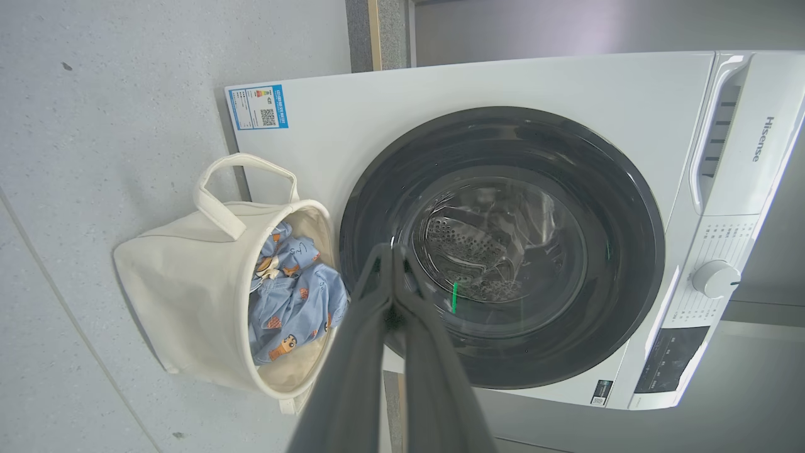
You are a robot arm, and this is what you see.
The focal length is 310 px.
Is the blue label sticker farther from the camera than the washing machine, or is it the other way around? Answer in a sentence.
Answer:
Between the blue label sticker and the washing machine, the greater distance from the camera belongs to the blue label sticker.
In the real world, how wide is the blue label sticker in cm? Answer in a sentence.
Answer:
The real width of the blue label sticker is roughly 6.4 centimeters.
